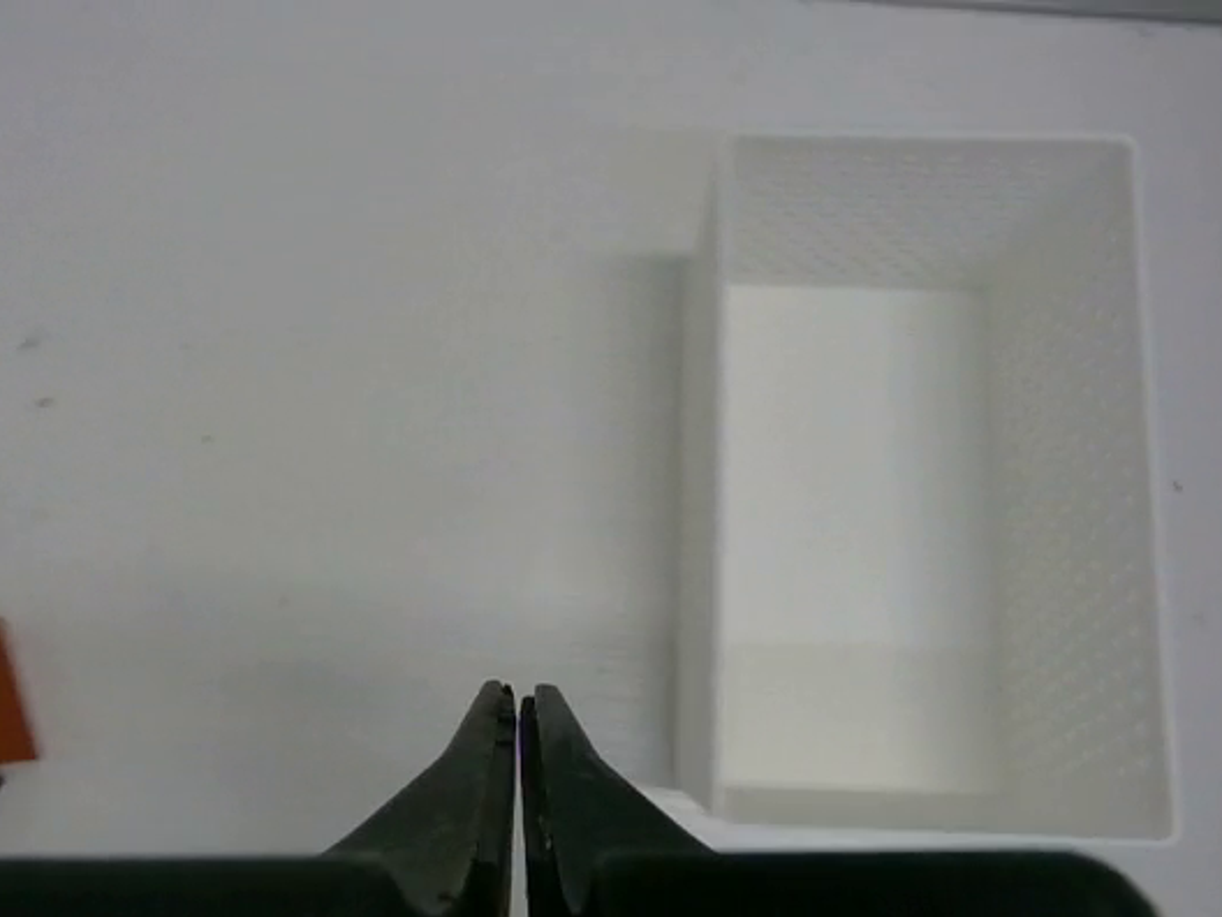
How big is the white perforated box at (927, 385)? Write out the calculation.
True size ≈ 23.4 cm
Opposite edges: (924, 828), (930, 140)
Size in pixels = √((930 − 924)² + (828 − 140)²) = 688 px
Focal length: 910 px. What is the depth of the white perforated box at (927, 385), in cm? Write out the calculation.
Depth = focal length × true size ÷ size in pixels = 910 × 23.4 ÷ 688 = 31.0 cm
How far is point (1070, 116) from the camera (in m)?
0.367
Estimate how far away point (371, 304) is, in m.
0.367
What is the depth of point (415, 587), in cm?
34.7
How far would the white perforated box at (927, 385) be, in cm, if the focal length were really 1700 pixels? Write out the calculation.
Depth = focal length × true size ÷ size in pixels = 1700 × 23.4 ÷ 688 = 57.8 cm
